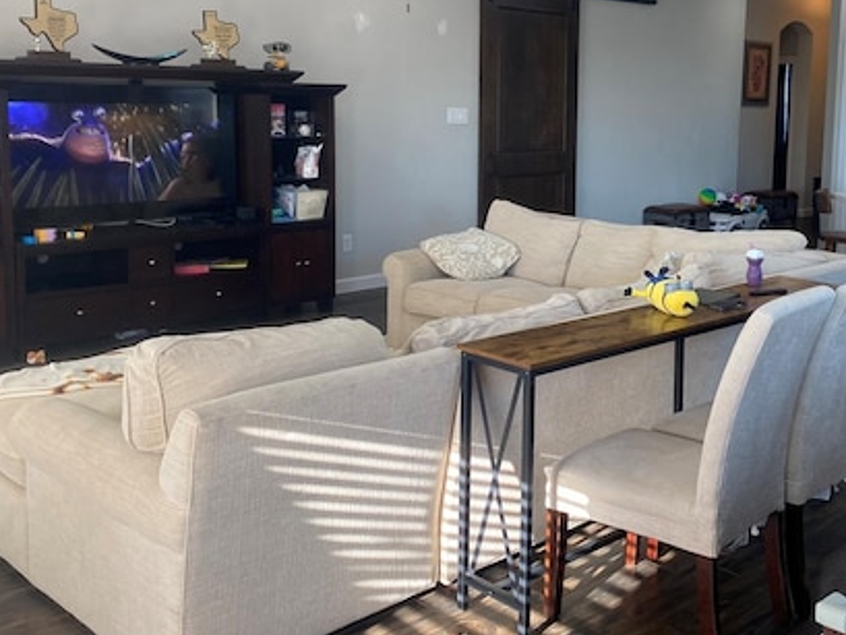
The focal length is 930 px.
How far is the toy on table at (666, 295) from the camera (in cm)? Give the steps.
Endpoints: (641, 277), (699, 306)
Actual size: about 20.3 cm
Apparent size = sqrt((699 - 641)^2 + (306 - 277)^2) = 65 px
Depth = focal length * actual size / apparent size = 930 * 20.3 / 65 = 290.4 cm
